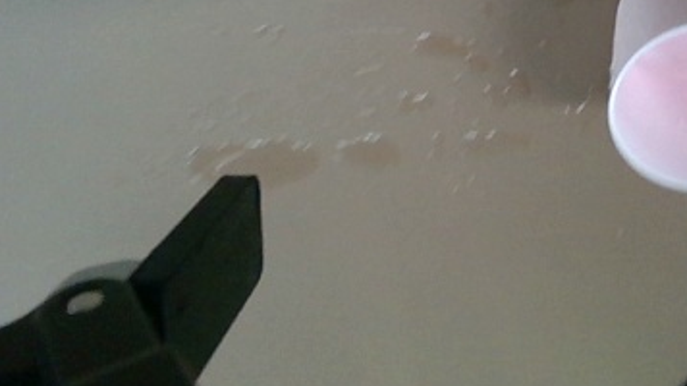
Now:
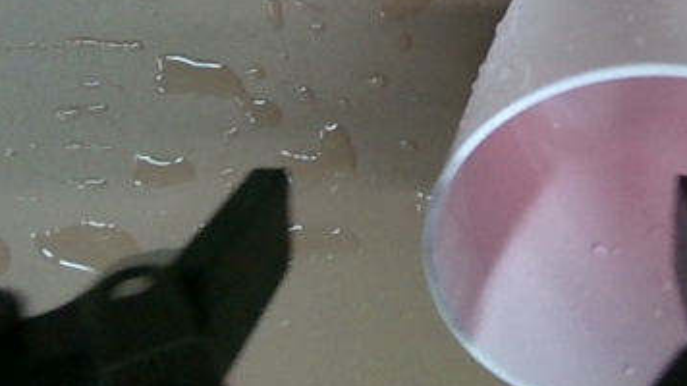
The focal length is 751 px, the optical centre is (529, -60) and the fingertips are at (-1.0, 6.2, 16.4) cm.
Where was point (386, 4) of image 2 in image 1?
[550, 0]
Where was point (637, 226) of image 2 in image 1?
out of view
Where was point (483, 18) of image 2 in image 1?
[605, 5]
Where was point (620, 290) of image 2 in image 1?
out of view
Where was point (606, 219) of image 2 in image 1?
[683, 108]
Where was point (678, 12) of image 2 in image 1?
out of view
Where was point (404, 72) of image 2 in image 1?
[559, 37]
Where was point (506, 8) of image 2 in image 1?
out of view
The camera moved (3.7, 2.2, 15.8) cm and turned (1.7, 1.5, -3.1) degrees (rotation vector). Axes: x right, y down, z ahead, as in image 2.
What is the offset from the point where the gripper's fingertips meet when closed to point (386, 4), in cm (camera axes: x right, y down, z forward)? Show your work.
Same point in image 1: (550, 0)
Lens distortion: small
Corrected for the turn = (550, 0) rotated by (-1.7, -1.5, 3.1) degrees = (526, 23)
Parallax in x = 526 - 386 = 140 px
Pixels from centre = 526 - 529 = -3 px
Depth = (focal length · move right - pixels from centre · move ahead) / parallax = (751 · 3.7 - (-3) · 15.8) / 140 = (2778.7 - (-47.4)) / 140 = 2826.1 / 140 = 20.2 cm
Right of the camera = (x - centre x) · depth / focal length = (386 - 529) · 20.2 / 751 = -3.8 cm
Down from the camera = (y - centre y) · depth / focal length = (4 - (-60)) · 20.2 / 751 = 1.7 cm
From the fingertips = (right, down, depth) - fingertips = (-3.8, 1.7, 20.2) - (-1.0, 6.2, 16.4) = (-2.8, -4.5, 3.8) cm
Between the fingers? no
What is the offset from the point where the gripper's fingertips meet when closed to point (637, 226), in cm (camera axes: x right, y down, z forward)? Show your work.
Same point in image 1: out of view, so can't triangulate
Depth ≈ 17.6 cm
Right of the camera = (x - centre x) · depth / focal length = (637 - 529) · 17.6 / 751 = 2.5 cm
Down from the camera = (y - centre y) · depth / focal length = (226 - (-60)) · 17.6 / 751 = 6.7 cm
From the fingertips = (right, down, depth) - fingertips = (2.5, 6.7, 17.6) - (-1.0, 6.2, 16.4) = (3.5, 0.5, 1.2) cm
Between the fingers? maybe
